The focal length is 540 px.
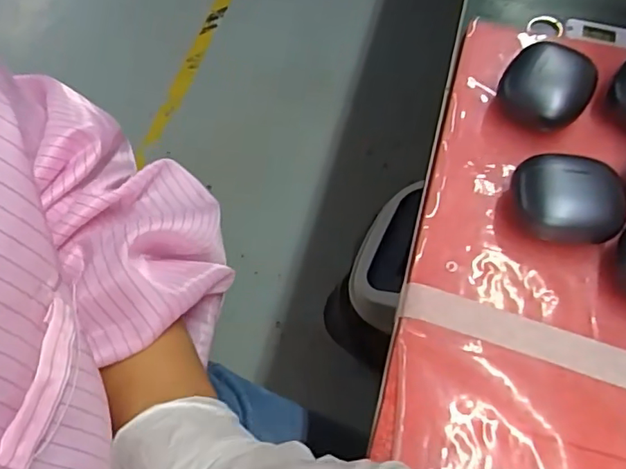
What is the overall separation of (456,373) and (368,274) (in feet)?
1.535

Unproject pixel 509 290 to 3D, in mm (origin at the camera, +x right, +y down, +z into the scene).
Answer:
(103, 29, 283)

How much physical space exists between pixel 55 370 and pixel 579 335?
242mm

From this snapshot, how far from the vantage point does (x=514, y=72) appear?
1.075 ft

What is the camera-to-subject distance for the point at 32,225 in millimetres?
142

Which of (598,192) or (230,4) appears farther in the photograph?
(230,4)

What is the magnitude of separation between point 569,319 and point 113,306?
221mm

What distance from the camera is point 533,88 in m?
0.313

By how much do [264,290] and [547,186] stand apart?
87.9 cm

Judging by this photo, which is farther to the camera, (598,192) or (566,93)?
(566,93)

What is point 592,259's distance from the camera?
293 mm

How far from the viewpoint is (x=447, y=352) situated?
0.892ft

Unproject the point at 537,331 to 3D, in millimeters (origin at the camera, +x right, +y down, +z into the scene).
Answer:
(113, 49, 273)

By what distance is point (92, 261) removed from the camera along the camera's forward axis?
0.716ft

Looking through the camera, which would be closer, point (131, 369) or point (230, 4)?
point (131, 369)

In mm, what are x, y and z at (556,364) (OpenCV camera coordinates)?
(119, 64, 265)

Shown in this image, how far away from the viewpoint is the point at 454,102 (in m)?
0.350

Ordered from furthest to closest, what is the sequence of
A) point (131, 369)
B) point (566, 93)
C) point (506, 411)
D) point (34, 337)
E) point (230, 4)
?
point (230, 4)
point (566, 93)
point (506, 411)
point (131, 369)
point (34, 337)

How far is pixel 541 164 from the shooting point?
0.942 feet

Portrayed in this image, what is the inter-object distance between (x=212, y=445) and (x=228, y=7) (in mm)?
1496

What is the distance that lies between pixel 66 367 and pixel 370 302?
1.948 feet

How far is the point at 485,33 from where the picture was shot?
0.365m

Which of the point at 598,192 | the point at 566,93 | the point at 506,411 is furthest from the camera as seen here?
the point at 566,93
